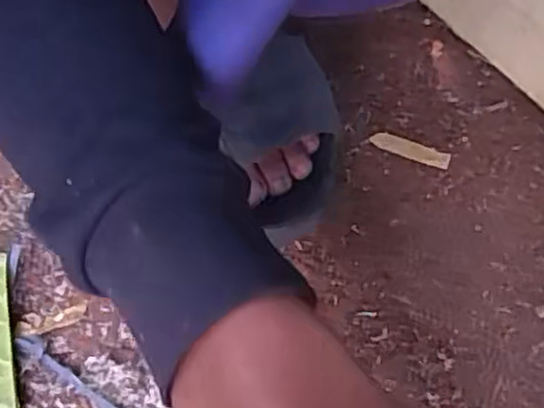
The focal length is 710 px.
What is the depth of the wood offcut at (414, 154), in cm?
52.3
